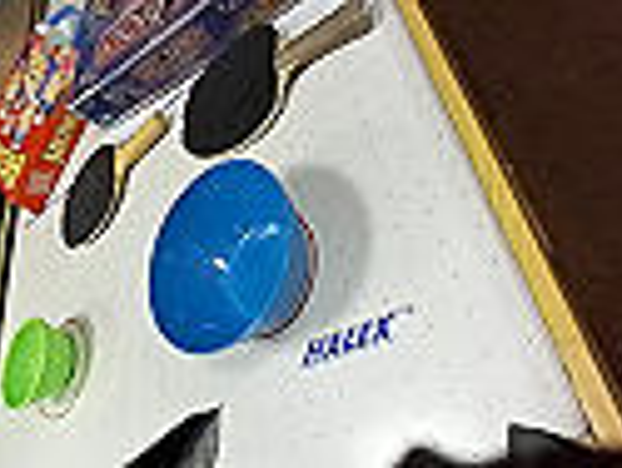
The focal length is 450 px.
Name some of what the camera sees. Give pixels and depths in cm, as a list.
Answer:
- blue bowl (226, 256): 41.4 cm
- green bowl (37, 360): 53.0 cm

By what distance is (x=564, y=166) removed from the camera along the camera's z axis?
3.257 feet

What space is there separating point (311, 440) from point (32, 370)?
15.63 inches

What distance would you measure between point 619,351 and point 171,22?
2.994 feet

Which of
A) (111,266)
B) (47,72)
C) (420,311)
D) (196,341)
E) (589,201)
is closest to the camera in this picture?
(420,311)

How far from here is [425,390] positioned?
0.283 m

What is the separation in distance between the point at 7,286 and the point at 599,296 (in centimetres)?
107.7

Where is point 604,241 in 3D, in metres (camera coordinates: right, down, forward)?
(0.577, 0.015, 0.909)

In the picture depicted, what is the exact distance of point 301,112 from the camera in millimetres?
425

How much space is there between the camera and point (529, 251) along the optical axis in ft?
0.845

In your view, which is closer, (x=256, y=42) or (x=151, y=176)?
(x=256, y=42)

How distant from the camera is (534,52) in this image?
1109 millimetres

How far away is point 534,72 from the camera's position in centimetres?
109.4

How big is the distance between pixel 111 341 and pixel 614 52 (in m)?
1.137

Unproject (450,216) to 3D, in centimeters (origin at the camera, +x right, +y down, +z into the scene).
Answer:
(9.3, -1.2, 30.7)

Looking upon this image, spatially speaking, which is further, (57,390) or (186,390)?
(57,390)

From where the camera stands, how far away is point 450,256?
11.74 inches

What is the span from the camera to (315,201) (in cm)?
38.2
